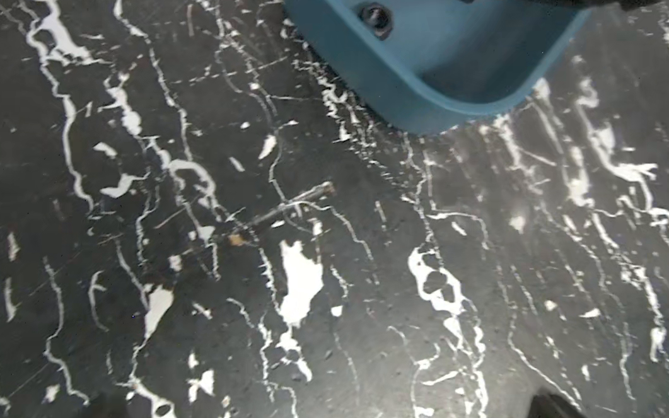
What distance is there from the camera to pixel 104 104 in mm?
226

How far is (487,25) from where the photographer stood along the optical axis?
0.295m

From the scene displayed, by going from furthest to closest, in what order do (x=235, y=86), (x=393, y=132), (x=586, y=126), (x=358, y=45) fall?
(x=586, y=126) → (x=393, y=132) → (x=235, y=86) → (x=358, y=45)

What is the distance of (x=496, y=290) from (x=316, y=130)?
0.468ft

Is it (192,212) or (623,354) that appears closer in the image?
(192,212)

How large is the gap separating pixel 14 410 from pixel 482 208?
26.3cm

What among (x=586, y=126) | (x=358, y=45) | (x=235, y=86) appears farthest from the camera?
(x=586, y=126)

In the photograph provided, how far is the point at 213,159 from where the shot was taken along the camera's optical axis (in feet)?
0.770

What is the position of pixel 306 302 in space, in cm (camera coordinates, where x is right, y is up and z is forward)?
(-1.6, -4.7, 23.4)

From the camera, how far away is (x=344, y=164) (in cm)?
25.3

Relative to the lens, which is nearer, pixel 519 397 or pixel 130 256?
pixel 130 256

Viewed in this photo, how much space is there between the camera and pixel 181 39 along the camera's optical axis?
0.242m

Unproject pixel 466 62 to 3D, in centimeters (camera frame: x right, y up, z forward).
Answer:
(9.0, 9.5, 28.5)

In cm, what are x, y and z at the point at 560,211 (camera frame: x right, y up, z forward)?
(15.1, -0.1, 28.5)

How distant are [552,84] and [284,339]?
249 mm

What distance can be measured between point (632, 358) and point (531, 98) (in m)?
0.171

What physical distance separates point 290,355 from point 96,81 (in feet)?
0.572

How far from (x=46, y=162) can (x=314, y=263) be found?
0.147 meters

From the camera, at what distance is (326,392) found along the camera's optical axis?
0.750 ft

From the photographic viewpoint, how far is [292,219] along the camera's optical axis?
0.240 meters

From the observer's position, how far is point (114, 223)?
21.7cm

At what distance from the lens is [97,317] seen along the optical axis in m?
0.209
